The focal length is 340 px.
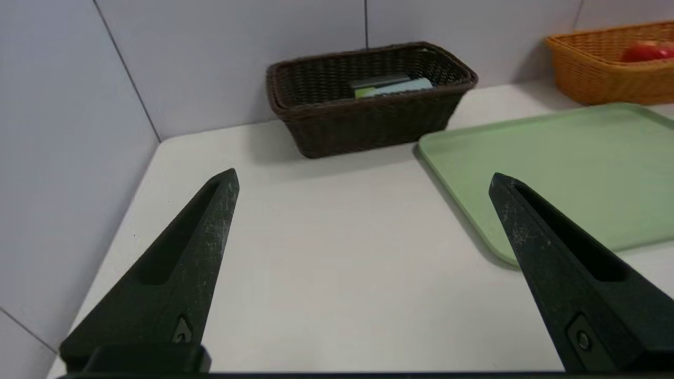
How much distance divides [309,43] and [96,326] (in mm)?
581

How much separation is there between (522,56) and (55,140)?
757 mm

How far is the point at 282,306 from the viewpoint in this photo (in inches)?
12.79

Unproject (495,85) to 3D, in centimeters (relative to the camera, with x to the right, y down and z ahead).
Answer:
(32.1, -21.5, 68.1)

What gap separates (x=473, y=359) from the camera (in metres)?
0.270

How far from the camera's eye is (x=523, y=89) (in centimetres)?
65.3

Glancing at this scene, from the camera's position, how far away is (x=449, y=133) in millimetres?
526

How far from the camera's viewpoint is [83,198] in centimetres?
40.0

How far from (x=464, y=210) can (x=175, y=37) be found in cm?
50.2

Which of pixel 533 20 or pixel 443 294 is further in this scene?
pixel 533 20

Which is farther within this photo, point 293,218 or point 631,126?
point 631,126

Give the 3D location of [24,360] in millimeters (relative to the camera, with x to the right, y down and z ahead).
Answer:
(-272, 147, 294)

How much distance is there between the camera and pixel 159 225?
43.7cm

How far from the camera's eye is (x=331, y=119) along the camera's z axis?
1.509 ft

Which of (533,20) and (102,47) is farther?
(533,20)

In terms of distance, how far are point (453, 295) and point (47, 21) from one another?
1.732ft

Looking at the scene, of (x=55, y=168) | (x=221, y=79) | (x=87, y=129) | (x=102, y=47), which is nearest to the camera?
(x=55, y=168)

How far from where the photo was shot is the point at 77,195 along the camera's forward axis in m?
0.390

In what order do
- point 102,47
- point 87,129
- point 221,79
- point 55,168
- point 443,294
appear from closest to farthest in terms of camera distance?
point 443,294, point 55,168, point 87,129, point 102,47, point 221,79

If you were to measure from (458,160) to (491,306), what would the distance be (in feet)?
0.768

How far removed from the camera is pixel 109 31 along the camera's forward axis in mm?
509

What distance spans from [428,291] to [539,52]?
0.583 meters

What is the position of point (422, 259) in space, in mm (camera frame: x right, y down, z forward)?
(89, 71, 353)
